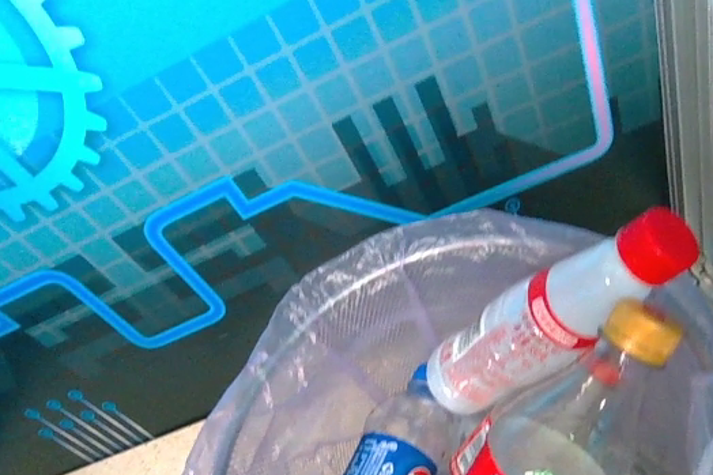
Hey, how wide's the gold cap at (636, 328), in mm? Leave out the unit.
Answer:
29
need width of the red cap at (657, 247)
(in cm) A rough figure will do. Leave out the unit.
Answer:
3
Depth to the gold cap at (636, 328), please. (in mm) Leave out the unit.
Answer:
224
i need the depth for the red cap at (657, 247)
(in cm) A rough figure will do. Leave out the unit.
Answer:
22
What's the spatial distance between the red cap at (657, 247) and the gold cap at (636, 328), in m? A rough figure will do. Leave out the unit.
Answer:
0.04
